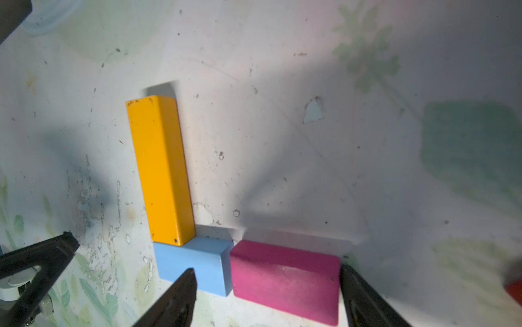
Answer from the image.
Question: Measure longest side of the red block located at (285, 278). Give it in inches. Round it.
Answer: 2 inches

Question: Can the hand, opened 0.6 inches, get around the long yellow block located at (151, 111)? Write 1 for yes and 0 for no.
Answer: 0

Question: Need depth of the long yellow block located at (151, 111) from the camera. Give it in inches. Round it.
Answer: 4 inches

